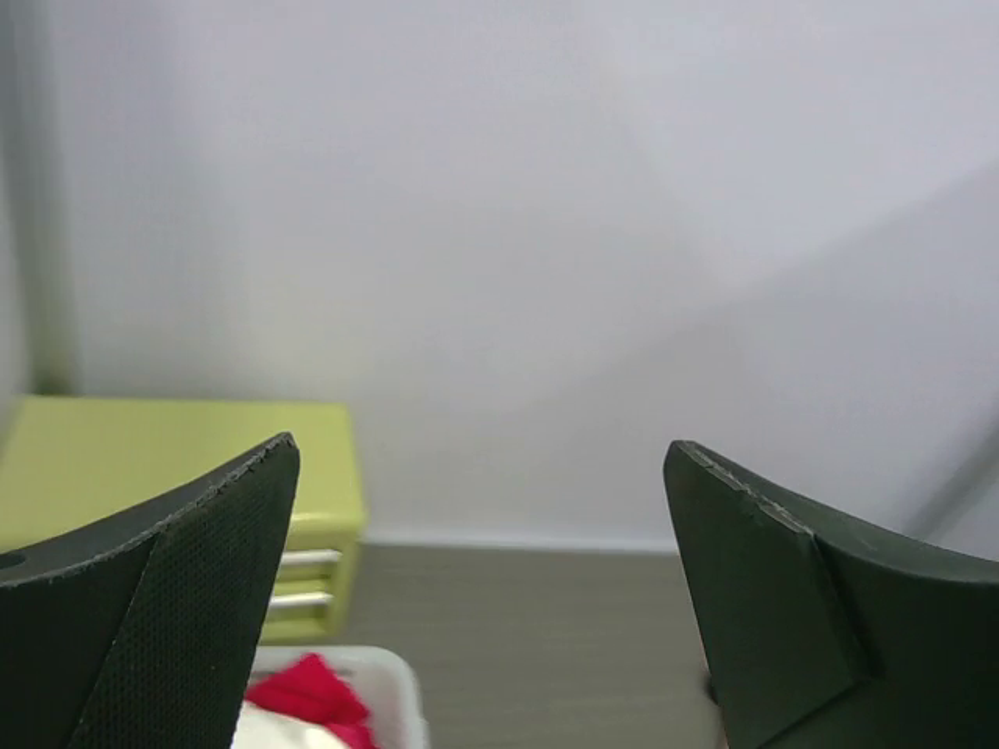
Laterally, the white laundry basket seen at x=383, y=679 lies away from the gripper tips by 94mm left.
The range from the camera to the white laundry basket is 505mm.
